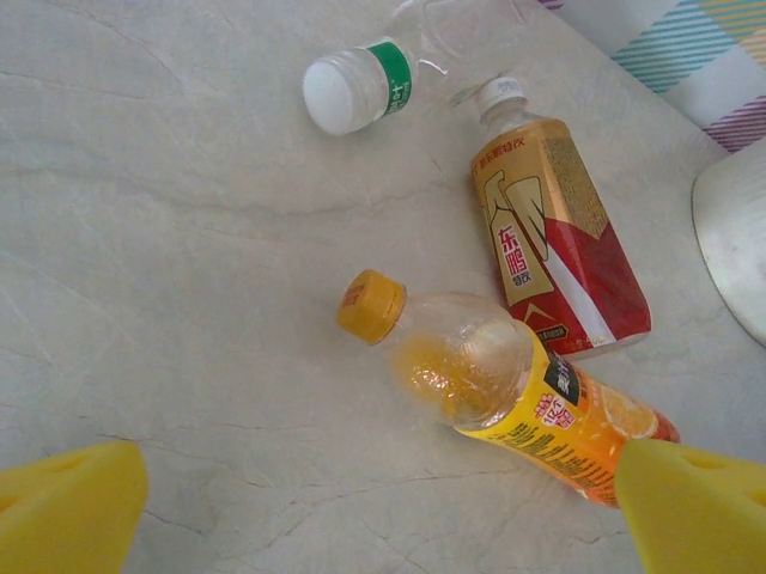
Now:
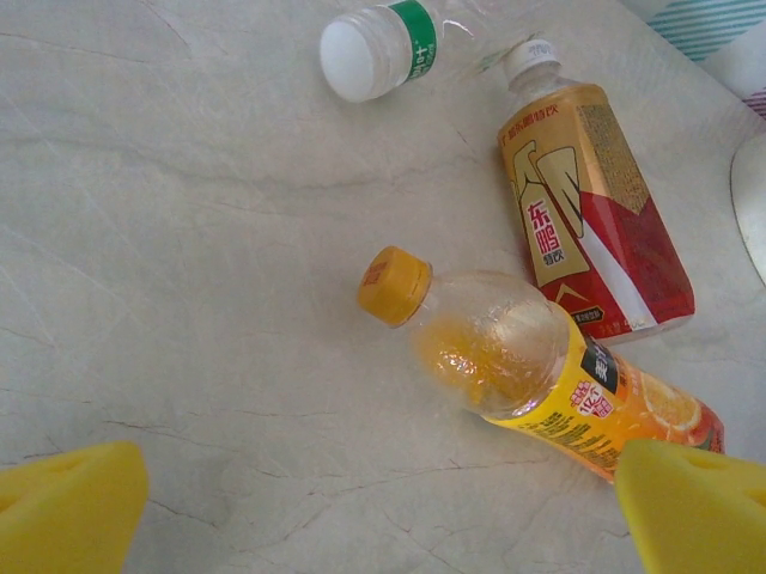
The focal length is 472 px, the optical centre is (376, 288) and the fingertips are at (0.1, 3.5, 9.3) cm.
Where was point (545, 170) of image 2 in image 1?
[513, 197]
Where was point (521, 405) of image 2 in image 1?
[489, 417]
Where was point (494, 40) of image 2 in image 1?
[465, 78]
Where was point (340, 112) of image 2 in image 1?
[322, 143]
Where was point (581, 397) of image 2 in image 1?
[544, 409]
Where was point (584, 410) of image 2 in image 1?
[548, 421]
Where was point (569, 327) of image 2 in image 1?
[533, 343]
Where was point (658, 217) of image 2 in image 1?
[617, 241]
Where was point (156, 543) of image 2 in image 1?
[145, 550]
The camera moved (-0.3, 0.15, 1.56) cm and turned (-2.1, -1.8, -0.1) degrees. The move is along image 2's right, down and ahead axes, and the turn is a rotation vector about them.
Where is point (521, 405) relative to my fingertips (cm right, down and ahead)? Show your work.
In image 1: (489, 417)
Lens distortion: small
Without the rotation = (489, 417) rotated by (2.1, 1.8, 0.1) degrees = (503, 400)
Shift in x = 503 - 521 = -18 px
Pixels from centre = 503 - 376 = 127 px
Depth = (focal length * move right - pixels from centre * move ahead) / shift = (472 * (-0.3) - 127 * 1.56) / (-18) = (-141.6 - 198.12) / (-18) = -339.72 / (-18) = 18.9 cm
Right of the camera = (x - centre x) * depth / focal length = (521 - 376) * 18.9 / 472 = 5.8 cm
Down from the camera = (y - centre y) * depth / focal length = (405 - 288) * 18.9 / 472 = 4.7 cm
From the fingertips = (right, down, depth) - fingertips = (5.8, 4.7, 18.9) - (0.1, 3.5, 9.3) = (5.7, 1.2, 9.6) cm
If I closed now, would that point be between the fingertips? no
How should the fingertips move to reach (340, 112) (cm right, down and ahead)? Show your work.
In image 1: (322, 143)
Lens distortion: small, but the shift is too small to rely on once the turn is undone
Depth ≈ 25.1 cm
Right of the camera = (x - centre x) * depth / focal length = (340 - 376) * 25.1 / 472 = -1.9 cm
Down from the camera = (y - centre y) * depth / focal length = (112 - 288) * 25.1 / 472 = -9.4 cm
From the fingertips = (right, down, depth) - fingertips = (-1.9, -9.4, 25.1) - (0.1, 3.5, 9.3) = (-2.0, -12.9, 15.8) cm
If I closed now, would that point be between the fingertips? no
